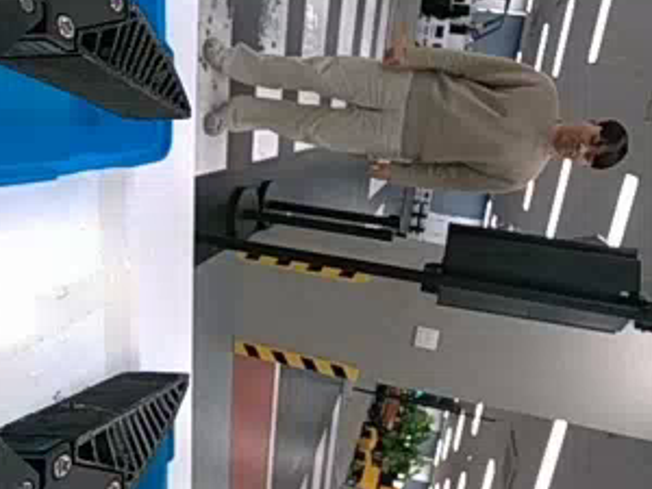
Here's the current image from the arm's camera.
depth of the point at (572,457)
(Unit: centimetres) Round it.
402 centimetres.
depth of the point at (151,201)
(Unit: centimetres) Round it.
64 centimetres.
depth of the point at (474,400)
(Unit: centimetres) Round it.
260 centimetres.
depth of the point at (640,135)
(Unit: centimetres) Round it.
387 centimetres.
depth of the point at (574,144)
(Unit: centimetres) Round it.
177 centimetres.
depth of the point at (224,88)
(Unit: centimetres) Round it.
233 centimetres.
